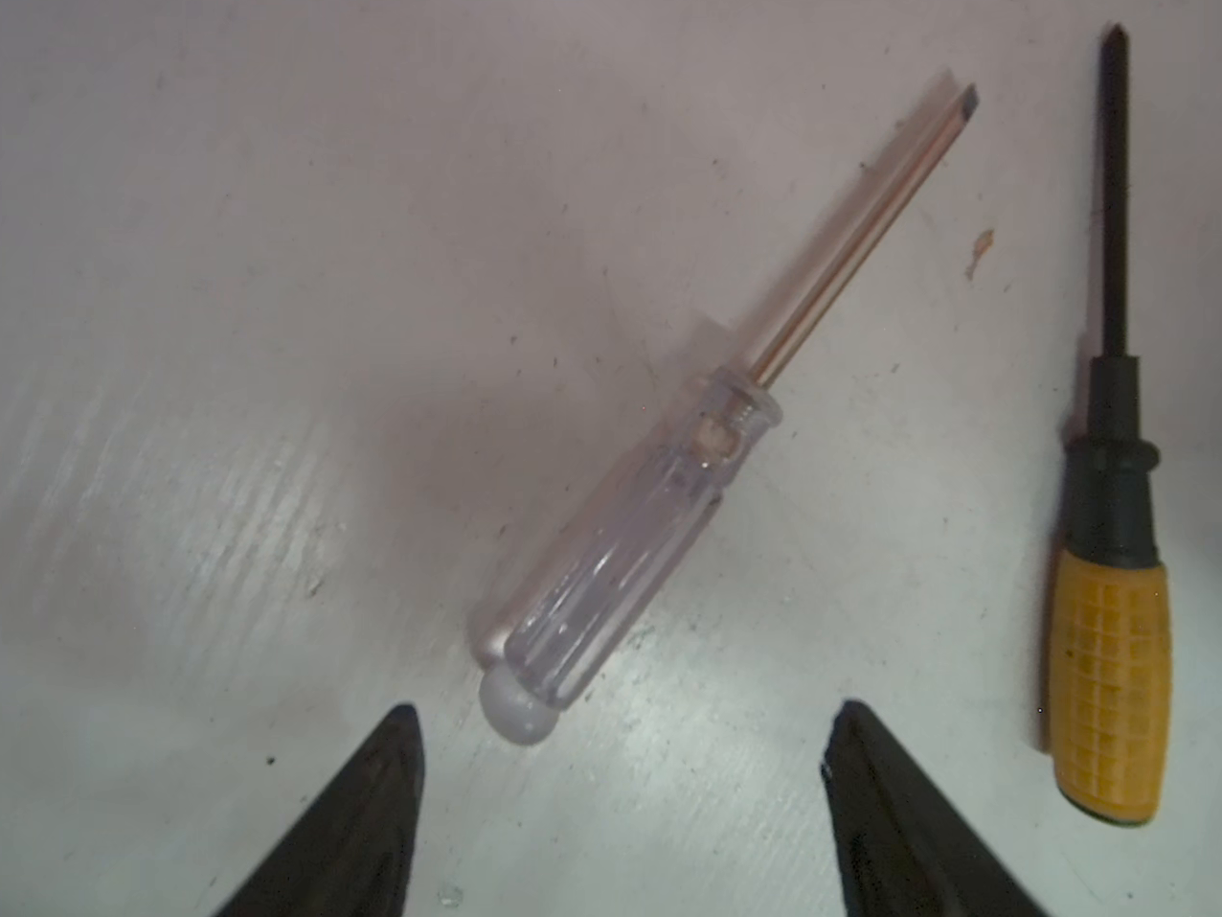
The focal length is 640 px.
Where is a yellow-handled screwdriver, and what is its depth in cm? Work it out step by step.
Location: (1109, 613)
Edges: (1108, 821), (1119, 28)
Size in the image = √((1119 - 1108)² + (821 - 28)²) = 793 px
Actual size ≈ 16.2 cm
Distance from the camera = focal length × actual size / size in the image = 640 × 16.2 / 793 = 13.1 cm
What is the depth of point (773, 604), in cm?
13.7
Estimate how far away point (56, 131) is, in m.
0.10
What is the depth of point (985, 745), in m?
0.16
